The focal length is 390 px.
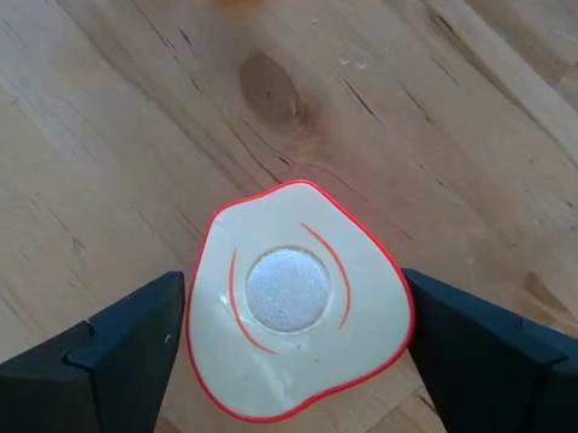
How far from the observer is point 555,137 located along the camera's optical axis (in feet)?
0.414

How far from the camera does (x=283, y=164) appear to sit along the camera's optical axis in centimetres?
12.6

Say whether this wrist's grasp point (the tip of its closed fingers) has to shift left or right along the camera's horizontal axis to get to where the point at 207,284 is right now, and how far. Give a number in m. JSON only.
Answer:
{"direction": "left", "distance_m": 0.023}

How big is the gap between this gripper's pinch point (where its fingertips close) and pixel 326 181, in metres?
0.035

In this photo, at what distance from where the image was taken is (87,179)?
126 millimetres

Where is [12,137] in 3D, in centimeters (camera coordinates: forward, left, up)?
(12.6, 9.5, 2.7)

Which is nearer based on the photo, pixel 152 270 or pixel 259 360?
pixel 259 360

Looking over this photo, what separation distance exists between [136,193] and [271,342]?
68mm

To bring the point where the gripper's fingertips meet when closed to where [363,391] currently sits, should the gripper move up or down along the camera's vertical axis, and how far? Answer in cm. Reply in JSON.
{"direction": "down", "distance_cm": 3.6}

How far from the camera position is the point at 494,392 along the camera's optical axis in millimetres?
72

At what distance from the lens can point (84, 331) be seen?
0.066 metres

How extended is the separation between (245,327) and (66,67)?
0.107 metres

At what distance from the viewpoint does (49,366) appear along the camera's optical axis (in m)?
0.055

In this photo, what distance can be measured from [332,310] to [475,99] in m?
0.083

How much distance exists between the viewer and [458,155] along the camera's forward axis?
126 mm

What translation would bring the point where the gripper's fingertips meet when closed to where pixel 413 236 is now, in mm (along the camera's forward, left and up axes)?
(15, -37, 12)

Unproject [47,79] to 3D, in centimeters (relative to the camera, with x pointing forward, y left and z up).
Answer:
(12.7, 8.3, 4.7)

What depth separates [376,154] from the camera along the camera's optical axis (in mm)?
126

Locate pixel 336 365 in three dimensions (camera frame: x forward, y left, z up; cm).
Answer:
(9.0, -1.1, -3.4)

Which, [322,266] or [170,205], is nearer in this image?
[322,266]

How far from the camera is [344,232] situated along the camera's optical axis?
99 millimetres

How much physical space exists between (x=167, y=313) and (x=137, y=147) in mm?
64

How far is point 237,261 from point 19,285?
82 mm

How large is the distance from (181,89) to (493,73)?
100mm
